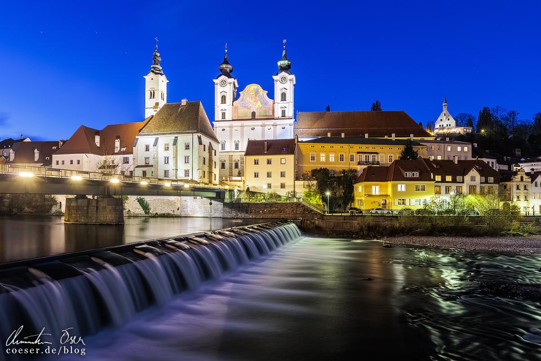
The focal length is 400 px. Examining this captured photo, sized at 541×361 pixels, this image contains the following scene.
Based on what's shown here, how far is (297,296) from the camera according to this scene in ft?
46.2

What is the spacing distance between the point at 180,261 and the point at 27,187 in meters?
17.7

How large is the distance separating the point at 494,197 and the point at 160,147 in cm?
5126

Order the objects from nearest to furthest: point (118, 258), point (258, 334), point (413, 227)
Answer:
point (258, 334), point (118, 258), point (413, 227)

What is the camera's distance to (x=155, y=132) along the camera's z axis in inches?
2739

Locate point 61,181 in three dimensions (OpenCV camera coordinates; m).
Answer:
(-15.14, 0.06, 28.84)

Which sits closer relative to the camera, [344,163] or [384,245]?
[384,245]

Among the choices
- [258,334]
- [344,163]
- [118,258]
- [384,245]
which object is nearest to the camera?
[258,334]

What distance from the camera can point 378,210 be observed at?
161 feet

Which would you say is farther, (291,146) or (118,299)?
(291,146)

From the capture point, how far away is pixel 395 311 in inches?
468

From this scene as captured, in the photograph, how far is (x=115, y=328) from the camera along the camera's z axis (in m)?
10.0

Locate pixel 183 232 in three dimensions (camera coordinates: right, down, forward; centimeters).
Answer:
(-641, 382, 2947)

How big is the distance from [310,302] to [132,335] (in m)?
5.86

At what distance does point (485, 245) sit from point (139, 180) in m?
28.8

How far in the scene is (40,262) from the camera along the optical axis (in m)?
10.7

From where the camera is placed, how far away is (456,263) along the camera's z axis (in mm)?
20703

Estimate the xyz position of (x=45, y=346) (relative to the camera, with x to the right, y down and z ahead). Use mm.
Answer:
(-4615, 3402, 8156)

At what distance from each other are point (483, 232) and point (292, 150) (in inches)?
1432

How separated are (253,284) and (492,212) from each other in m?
28.9

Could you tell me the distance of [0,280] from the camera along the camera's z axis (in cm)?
889

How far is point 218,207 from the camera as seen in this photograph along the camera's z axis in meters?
54.5
